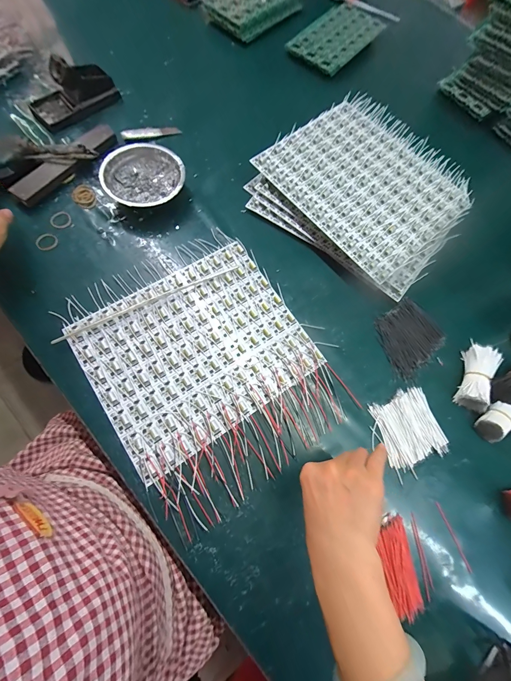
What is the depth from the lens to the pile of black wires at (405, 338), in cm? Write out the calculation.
Edge pixels: (384, 314), (428, 362)
Physical size parallel to the image plane ≈ 10.1 cm
Size in pixels = √((428 − 384)² + (362 − 314)²) = 65 px
Focal length ≈ 290 px
Distance = focal length × physical size / size in pixels = 290 × 10.1 / 65 = 45.1 cm
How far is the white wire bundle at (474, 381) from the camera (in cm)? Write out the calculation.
Edge pixels: (489, 345), (470, 411)
Physical size parallel to the image plane ≈ 9.9 cm
Size in pixels = √((489 − 470)² + (411 − 345)²) = 69 px
Distance = focal length × physical size / size in pixels = 290 × 9.9 / 69 = 41.6 cm
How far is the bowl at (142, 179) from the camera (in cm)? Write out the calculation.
Edge pixels: (98, 175), (185, 175)
Physical size parallel to the image plane ≈ 14.4 cm
Size in pixels = 185 − 98 = 87 px
Distance = focal length × physical size / size in pixels = 290 × 14.4 / 87 = 48.0 cm
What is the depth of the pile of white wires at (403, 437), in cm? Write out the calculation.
Edge pixels: (378, 404), (414, 475)
Physical size parallel to the image plane ≈ 11.1 cm
Size in pixels = √((414 − 378)² + (475 − 404)²) = 80 px
Distance = focal length × physical size / size in pixels = 290 × 11.1 / 80 = 40.2 cm
